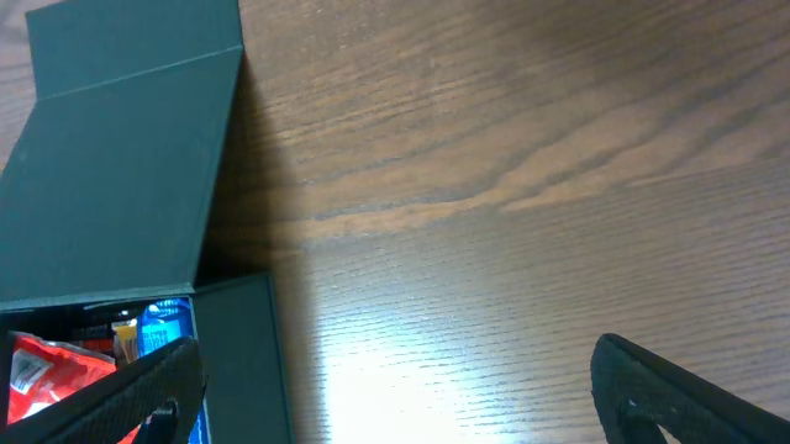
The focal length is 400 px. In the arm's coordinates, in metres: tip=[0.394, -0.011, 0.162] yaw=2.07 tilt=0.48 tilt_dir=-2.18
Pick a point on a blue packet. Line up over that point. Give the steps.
Blue packet: at (166, 318)
Where the gripper would land: (452, 274)
Offset right in the picture ~ -0.152 m
Offset up in the picture ~ -0.021 m
Picture right, in the arm's axes = (cos(yaw), sin(yaw)) = (cos(2.07), sin(2.07)) = (-0.479, 0.878)
Picture up, in the arm's axes = (-sin(yaw), cos(yaw)) = (-0.878, -0.479)
Move = offset right * picture right + offset up * picture up = -0.152 * (-0.479, 0.878) + (-0.021) * (-0.878, -0.479) = (0.091, -0.123) m
Goal = tip + move = (0.394, -0.011) + (0.091, -0.123) = (0.485, -0.134) m
Length of the move = sqrt(0.091**2 + (-0.123)**2) = 0.153 m
Lined up to begin with (within 0.02 m)? 0.153 >= 0.02, so no
